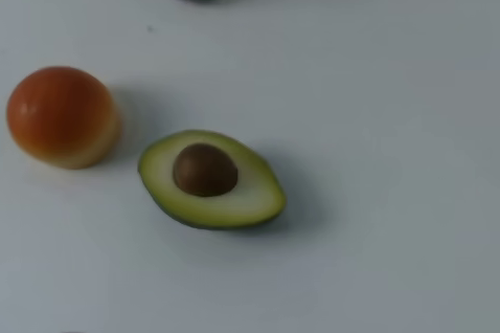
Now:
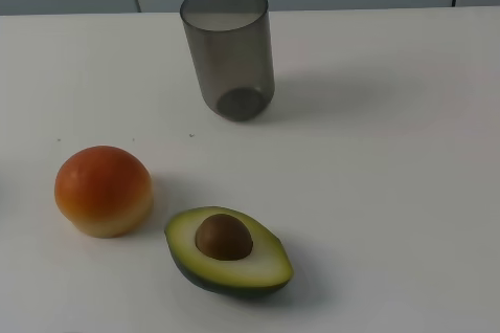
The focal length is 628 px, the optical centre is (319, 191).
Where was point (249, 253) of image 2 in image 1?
[235, 185]
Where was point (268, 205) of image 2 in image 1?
[249, 112]
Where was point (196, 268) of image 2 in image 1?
[178, 210]
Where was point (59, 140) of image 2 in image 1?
[0, 48]
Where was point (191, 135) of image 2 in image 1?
[150, 28]
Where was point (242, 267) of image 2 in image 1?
[229, 202]
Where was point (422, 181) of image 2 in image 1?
[418, 65]
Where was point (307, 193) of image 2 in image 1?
[290, 92]
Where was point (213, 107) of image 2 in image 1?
out of view
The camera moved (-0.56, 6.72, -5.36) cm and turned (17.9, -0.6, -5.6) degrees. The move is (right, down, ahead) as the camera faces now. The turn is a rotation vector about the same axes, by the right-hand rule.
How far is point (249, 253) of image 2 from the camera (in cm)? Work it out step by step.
Same point in image 1: (235, 185)
Lens distortion: small
With the camera's turn undone = (235, 185) rotated by (-17.9, 0.6, 5.6) degrees = (229, 378)
Shift in y = 378 − 253 = 125 px
Pixels from centre = 378 − 191 = 187 px
Depth = (focal length × move down − pixels from centre × move ahead) / shift = (628 × 6.72 − 187 × (-5.36)) / 125 = (4220.16 − (-1002.32)) / 125 = 5222.48 / 125 = 41.8 cm
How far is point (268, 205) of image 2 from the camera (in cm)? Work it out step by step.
Same point in image 1: (249, 112)
Lens distortion: small
With the camera's turn undone = (249, 112) rotated by (-17.9, 0.6, 5.6) degrees = (254, 303)
Shift in y = 303 − 205 = 98 px
Pixels from centre = 303 − 191 = 112 px
Depth = (focal length × move down − pixels from centre × move ahead) / shift = (628 × 6.72 − 112 × (-5.36)) / 98 = (4220.16 − (-600.32)) / 98 = 4820.48 / 98 = 49.2 cm
